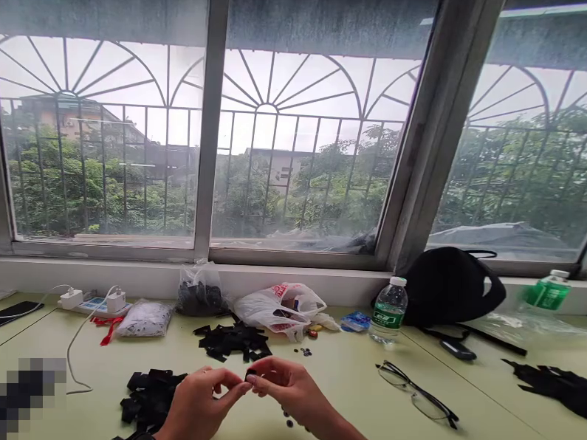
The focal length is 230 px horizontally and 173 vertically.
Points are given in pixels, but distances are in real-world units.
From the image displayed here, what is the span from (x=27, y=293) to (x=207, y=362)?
707 millimetres

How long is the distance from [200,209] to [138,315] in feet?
1.461

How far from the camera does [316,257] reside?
95.8 centimetres

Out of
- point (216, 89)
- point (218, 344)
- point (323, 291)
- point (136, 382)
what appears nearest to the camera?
point (136, 382)

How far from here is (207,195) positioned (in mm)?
716

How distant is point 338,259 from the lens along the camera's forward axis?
3.226 feet

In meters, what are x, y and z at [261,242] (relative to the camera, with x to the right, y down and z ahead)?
(-0.149, 0.138, 1.085)

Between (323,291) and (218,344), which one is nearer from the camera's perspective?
(218,344)

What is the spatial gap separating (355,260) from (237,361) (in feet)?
2.164

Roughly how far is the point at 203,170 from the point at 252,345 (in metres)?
0.655

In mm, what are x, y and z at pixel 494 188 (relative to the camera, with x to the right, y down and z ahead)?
(1378, -284, 2189)

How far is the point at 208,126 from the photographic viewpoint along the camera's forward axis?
661 millimetres

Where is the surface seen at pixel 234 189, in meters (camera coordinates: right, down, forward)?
(-1.705, -1.187, 6.638)

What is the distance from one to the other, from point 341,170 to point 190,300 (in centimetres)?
331.4

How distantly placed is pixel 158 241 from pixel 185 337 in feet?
2.320

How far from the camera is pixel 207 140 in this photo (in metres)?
0.679

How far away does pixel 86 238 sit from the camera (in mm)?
870

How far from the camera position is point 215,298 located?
2.042 feet

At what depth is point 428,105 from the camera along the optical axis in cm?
88.1

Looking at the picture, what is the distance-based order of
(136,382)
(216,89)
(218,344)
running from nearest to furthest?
(136,382), (218,344), (216,89)

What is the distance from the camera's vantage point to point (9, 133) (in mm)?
4453
